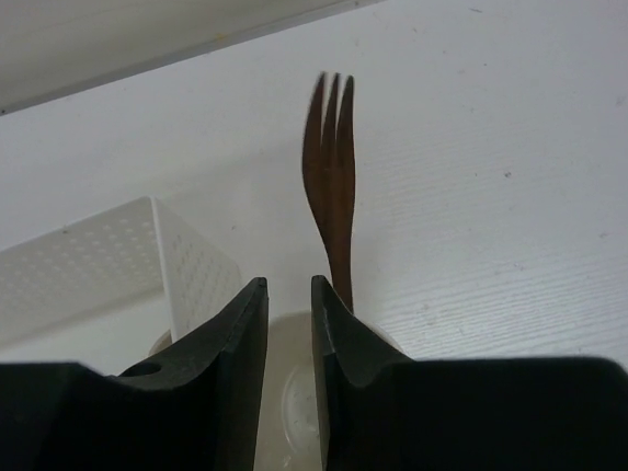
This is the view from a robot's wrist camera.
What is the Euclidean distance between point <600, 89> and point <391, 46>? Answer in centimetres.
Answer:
13.8
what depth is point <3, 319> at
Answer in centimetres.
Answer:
25.2
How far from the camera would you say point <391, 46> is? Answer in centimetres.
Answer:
31.5
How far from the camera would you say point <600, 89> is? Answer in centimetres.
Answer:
27.0
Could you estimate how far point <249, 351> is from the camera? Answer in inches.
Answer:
3.3
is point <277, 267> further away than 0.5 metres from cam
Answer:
No.
